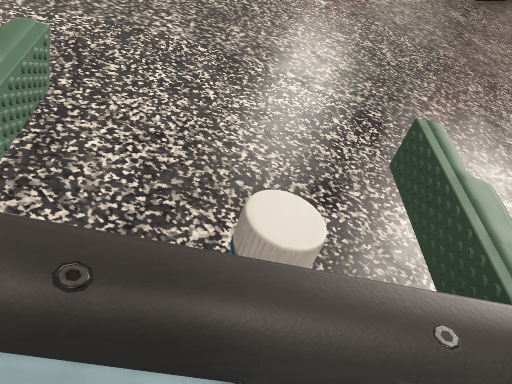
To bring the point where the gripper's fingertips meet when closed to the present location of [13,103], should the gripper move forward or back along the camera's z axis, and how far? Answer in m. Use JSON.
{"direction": "back", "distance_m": 0.035}

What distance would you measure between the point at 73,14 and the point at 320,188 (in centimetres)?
41.4

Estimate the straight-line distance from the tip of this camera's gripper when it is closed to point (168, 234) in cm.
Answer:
26.8

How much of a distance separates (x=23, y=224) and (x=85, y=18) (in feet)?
2.196

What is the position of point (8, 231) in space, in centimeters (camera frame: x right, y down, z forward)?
(-3.1, 0.5, 6.1)

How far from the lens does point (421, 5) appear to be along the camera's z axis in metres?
1.350

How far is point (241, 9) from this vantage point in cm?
87.2

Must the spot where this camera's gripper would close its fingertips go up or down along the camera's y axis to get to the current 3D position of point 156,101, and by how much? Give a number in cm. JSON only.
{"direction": "up", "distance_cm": 7.5}

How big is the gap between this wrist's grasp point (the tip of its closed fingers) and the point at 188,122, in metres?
0.398

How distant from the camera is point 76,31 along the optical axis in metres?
0.619

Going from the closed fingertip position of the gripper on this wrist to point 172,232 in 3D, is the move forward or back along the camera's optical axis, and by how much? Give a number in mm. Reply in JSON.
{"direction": "forward", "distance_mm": 255}

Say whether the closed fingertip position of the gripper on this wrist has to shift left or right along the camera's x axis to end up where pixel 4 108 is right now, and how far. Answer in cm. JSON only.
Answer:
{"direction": "left", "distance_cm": 5.2}

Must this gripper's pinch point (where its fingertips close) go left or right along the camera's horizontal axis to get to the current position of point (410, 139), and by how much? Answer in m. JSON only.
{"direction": "right", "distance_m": 0.054}

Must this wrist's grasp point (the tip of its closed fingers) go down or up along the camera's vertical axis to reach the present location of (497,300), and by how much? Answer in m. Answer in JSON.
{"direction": "down", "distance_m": 0.051}

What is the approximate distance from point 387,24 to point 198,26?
1.735 ft

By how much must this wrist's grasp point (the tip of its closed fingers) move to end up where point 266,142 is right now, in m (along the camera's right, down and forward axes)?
(0.018, -0.029, 0.407)

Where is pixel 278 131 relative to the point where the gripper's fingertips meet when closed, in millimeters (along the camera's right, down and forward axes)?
(33, -45, 435)

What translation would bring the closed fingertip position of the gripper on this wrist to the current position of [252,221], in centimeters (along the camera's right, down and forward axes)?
(0.4, 3.8, 1.9)

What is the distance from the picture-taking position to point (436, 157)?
0.451ft

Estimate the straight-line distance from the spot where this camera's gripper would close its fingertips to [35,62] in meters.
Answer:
0.057
